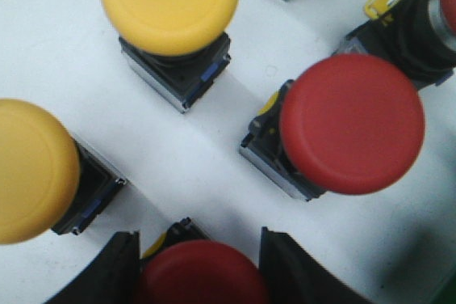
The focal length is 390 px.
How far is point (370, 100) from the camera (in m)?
0.105
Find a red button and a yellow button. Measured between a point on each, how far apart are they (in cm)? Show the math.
Red button: at (353, 112), depth: about 10.5 cm
Yellow button: at (10, 162), depth: about 10.1 cm
Offset in the image plane: about 9.0 cm
Depth offset = 10.5 - 10.1 = 0.4 cm
Straight-line distance = sqrt(offset in the image plane^2 + depth offset^2) = sqrt(9.0^2 + 0.4^2) = 9.0 cm
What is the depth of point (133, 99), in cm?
18.0
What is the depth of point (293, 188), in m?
0.159
